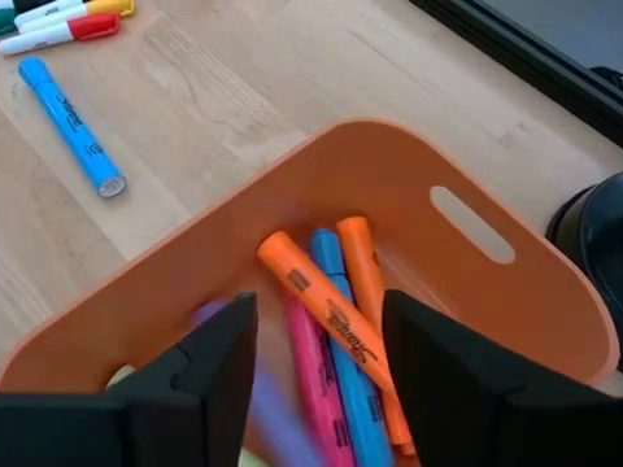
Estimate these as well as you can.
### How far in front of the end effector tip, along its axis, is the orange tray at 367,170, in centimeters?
The orange tray at 367,170 is 11 centimeters ahead.

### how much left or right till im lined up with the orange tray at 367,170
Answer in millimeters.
My estimate is 35 millimeters to the right.

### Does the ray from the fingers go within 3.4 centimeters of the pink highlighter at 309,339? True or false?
false

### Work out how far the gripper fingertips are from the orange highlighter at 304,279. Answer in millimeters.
Approximately 95 millimeters.

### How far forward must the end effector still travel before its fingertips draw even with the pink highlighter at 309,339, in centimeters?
Around 8 centimeters to go.

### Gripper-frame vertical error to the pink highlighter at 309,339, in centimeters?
Go 6 centimeters down.

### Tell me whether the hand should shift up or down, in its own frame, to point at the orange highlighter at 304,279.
Shift down.

